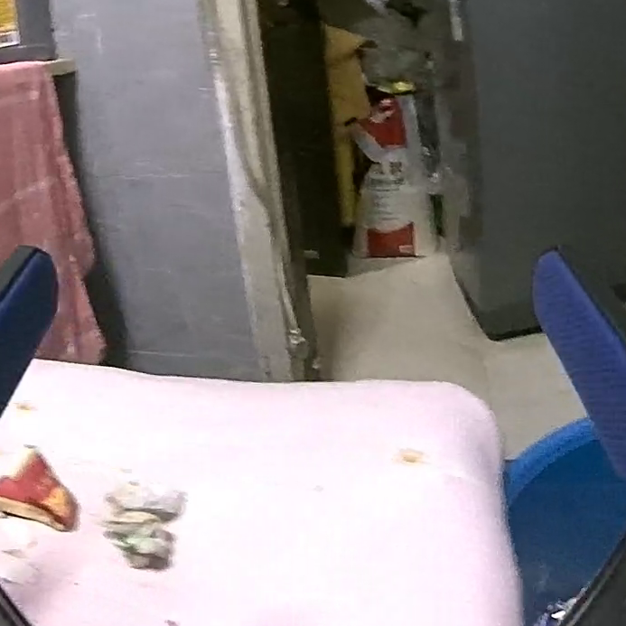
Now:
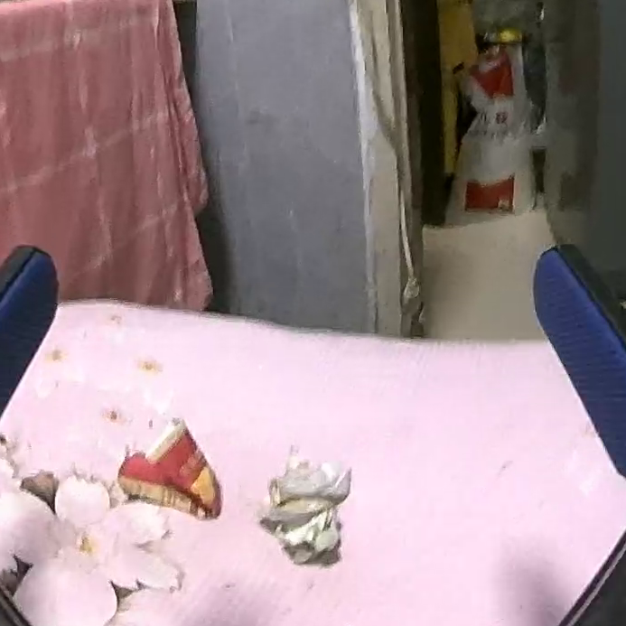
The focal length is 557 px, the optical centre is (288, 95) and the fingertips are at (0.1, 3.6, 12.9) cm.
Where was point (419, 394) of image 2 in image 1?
[258, 428]
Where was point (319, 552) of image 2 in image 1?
[148, 557]
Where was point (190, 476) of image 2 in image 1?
[44, 493]
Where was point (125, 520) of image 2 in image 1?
out of view
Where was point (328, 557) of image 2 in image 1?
[159, 563]
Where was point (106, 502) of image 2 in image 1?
out of view
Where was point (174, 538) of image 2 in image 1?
[38, 546]
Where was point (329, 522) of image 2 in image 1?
[155, 533]
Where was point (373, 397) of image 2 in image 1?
[213, 431]
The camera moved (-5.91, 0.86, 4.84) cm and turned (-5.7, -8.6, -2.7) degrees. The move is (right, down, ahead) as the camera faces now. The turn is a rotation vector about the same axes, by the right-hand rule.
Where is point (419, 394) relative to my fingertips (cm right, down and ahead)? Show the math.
Same point in image 1: (258, 428)
Lens distortion: too large to triangulate
Depth ≈ 28.0 cm
Right of the camera ≈ 7.5 cm
Down from the camera ≈ 17.2 cm
From the fingertips = (right, down, depth) - fingertips = (7.5, 17.2, 28.0) - (0.1, 3.6, 12.9) = (7.4, 13.6, 15.1) cm
Is that point where the fingertips would close? no
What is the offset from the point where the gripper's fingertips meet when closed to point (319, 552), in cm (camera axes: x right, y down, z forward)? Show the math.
Same point in image 1: (148, 557)
Lens distortion: too large to triangulate
Depth ≈ 17.9 cm
Right of the camera ≈ 1.3 cm
Down from the camera ≈ 19.7 cm
From the fingertips = (right, down, depth) - fingertips = (1.3, 19.7, 17.9) - (0.1, 3.6, 12.9) = (1.2, 16.1, 5.0) cm
Is that point where the fingertips would close? no
